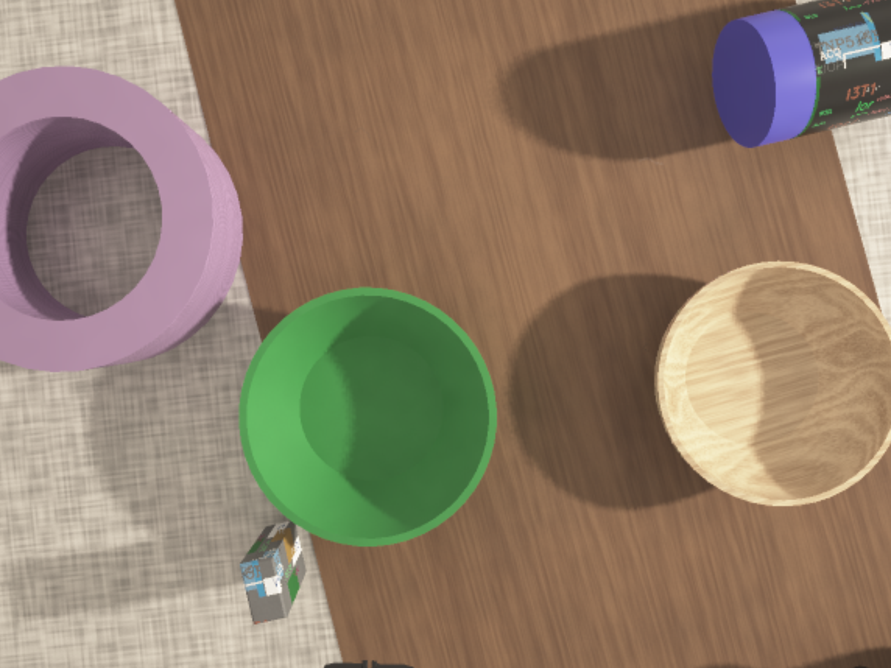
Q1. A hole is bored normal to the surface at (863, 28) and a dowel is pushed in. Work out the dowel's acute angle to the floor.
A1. About 79°.

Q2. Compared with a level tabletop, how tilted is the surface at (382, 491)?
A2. About 58°.

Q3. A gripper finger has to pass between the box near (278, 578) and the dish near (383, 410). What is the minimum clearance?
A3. About 0.009 meters.

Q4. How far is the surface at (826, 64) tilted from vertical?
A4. About 79°.

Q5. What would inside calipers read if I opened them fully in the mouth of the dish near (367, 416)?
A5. About 0.094 meters.

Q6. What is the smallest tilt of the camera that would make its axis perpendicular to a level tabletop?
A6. About 3°.

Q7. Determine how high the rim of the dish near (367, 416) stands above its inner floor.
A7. About 0.027 meters.

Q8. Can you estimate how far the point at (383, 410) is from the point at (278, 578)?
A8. About 0.080 meters.

